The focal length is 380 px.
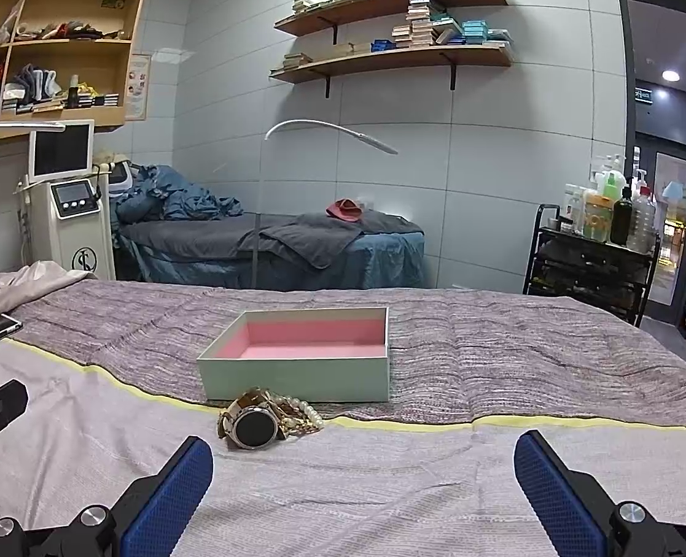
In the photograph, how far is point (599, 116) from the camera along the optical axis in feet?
3.60

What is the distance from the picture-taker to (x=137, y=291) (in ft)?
2.46

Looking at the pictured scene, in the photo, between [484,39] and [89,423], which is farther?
[484,39]

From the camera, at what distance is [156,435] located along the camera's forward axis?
0.994 feet

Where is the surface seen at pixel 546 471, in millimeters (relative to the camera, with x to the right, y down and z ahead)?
(53, 49, 78)

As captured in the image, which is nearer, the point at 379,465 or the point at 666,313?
the point at 379,465

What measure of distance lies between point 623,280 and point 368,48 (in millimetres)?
1431

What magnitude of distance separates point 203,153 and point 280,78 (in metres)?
0.99

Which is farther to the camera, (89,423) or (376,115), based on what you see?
(376,115)

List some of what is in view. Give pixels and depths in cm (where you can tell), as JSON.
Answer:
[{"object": "pearl strand", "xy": [304, 410]}, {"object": "watch", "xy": [253, 426], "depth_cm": 29.4}, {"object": "box", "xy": [298, 373], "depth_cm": 35.6}]

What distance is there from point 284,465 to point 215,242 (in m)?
1.25

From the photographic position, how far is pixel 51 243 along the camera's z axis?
1.23 meters

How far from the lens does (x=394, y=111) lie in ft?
5.35

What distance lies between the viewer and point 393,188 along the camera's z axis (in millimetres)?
1711

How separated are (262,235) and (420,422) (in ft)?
3.26

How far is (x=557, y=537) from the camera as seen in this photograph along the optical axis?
65mm

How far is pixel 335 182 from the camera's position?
1901mm

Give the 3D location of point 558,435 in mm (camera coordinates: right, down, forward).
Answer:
(184, 129, 263)
